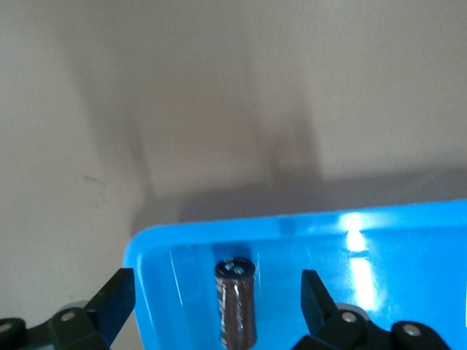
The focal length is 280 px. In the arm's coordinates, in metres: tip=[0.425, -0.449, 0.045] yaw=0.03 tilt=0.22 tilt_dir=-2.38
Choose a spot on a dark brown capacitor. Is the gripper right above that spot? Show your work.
Dark brown capacitor: pixel (234, 273)
Where the gripper would land: (233, 244)
Gap right in the image ≈ 0.004 m
Gap up in the image ≈ -0.011 m
Image right, in the arm's axes = (cos(yaw), sin(yaw)) = (cos(0.03), sin(0.03)) = (1.000, 0.030)
Image up, in the arm's axes = (-sin(yaw), cos(yaw)) = (-0.030, 1.000)
Move = gap right · image right + gap up · image up = 0.004 · (1.000, 0.030) + (-0.011) · (-0.030, 1.000) = (0.004, -0.011) m
Target = tip + move = (0.425, -0.449) + (0.004, -0.011) = (0.429, -0.460) m
Length of the move = √(0.004² + (-0.011)²) = 0.012 m
Lined up (within 0.02 m)? 0.012 < 0.02, so yes
